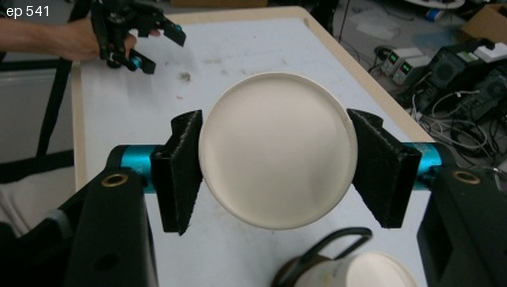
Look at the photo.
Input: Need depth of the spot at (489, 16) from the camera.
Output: about 1.913 metres
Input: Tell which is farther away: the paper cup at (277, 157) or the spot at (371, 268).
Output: the spot at (371, 268)
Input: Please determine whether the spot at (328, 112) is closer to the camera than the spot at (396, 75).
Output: yes
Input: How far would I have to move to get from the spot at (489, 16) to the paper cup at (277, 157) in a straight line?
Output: about 2.684 metres
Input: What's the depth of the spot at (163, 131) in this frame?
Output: about 0.396 metres
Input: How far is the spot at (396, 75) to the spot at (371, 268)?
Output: about 1.820 metres
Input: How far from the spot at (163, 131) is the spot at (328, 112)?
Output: about 0.344 metres
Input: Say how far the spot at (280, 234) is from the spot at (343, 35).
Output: about 2.113 metres
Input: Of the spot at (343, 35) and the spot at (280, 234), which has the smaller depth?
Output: the spot at (280, 234)
